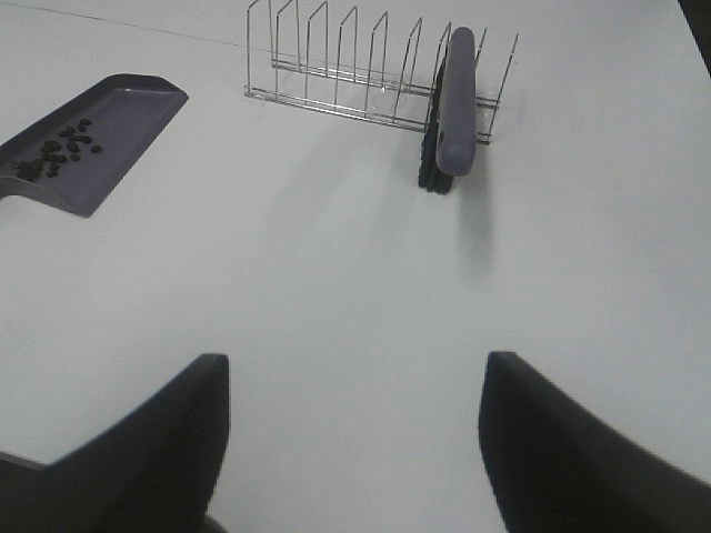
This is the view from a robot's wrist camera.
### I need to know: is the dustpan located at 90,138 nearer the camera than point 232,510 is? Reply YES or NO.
NO.

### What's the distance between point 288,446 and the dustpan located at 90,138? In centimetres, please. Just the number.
40.3

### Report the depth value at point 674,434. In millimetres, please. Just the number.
398

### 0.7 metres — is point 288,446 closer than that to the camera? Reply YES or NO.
YES.

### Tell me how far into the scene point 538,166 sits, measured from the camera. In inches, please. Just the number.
24.1

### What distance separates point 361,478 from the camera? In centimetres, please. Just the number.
36.3

